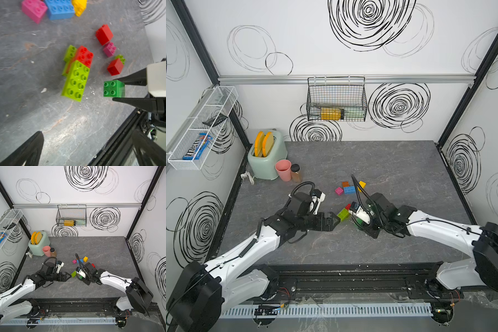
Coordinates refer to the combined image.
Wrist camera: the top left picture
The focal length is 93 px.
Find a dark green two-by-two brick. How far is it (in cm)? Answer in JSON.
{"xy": [109, 88], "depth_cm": 19.2}
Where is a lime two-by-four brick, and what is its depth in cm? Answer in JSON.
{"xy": [76, 80], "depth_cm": 16.0}
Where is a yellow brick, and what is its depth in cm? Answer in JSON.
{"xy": [79, 6], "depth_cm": 22.9}
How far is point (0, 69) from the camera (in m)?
0.147
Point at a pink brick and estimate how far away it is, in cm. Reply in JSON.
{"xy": [34, 10], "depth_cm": 17.0}
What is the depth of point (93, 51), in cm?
27.5
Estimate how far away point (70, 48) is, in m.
0.205
